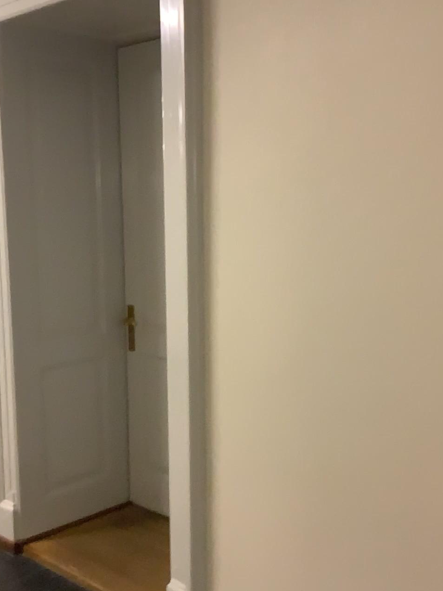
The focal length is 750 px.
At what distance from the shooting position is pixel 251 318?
7.81ft

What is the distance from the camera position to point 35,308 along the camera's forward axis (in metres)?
3.42

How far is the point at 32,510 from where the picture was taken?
3.47m

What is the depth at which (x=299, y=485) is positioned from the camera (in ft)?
7.55

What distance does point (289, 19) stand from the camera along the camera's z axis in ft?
7.16

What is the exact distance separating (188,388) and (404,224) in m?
0.96

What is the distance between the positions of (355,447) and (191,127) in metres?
1.13

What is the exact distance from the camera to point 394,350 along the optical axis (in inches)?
80.2

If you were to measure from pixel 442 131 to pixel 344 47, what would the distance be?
1.27ft

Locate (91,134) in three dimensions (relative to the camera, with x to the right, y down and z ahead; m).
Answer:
(-0.62, -0.76, 3.55)

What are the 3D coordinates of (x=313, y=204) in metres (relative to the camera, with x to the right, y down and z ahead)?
(0.27, -0.27, 2.18)

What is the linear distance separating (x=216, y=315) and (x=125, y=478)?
1.72 metres

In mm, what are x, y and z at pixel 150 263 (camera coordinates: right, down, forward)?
(-347, -157, 3633)

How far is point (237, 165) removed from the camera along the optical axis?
2.36m

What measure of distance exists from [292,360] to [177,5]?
119cm

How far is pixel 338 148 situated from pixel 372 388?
683 mm

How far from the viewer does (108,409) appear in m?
3.75

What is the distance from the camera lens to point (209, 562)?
8.55ft
